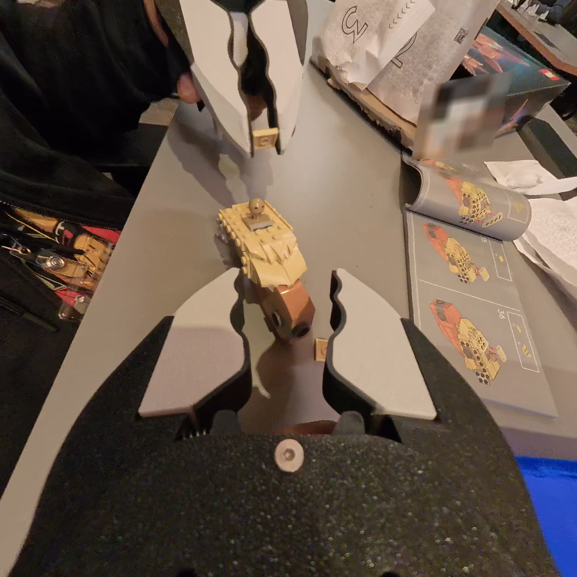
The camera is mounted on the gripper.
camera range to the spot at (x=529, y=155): 0.42 metres
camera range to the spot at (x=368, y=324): 0.09 metres
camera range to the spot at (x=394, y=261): 0.24 metres
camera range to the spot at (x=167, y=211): 0.21 metres
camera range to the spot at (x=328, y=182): 0.27 metres
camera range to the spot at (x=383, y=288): 0.22 metres
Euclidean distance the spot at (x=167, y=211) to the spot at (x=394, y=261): 0.21 metres
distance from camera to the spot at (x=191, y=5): 0.14 metres
